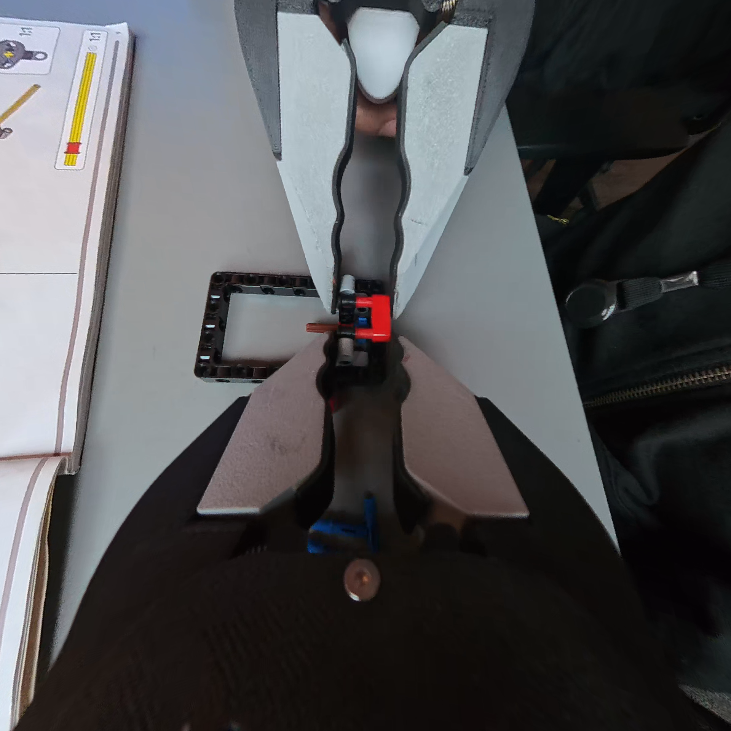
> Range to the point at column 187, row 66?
20cm
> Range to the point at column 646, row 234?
19cm
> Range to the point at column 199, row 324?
15cm
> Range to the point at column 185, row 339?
15cm
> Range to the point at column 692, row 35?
19cm
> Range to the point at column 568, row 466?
16cm
